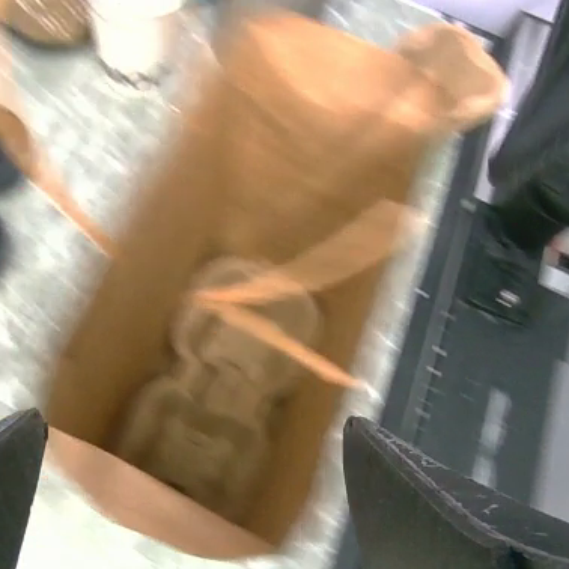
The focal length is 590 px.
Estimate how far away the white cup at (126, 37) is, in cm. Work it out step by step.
Physical span ≈ 7.2 cm
Edge pixels: (95, 37), (178, 37)
Apparent span = 178 - 95 = 83 px
Distance from the camera = focal length × physical span / apparent span = 590 × 7.2 / 83 = 51.2 cm
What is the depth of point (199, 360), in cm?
46.6
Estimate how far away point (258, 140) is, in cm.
33.4
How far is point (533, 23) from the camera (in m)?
0.677
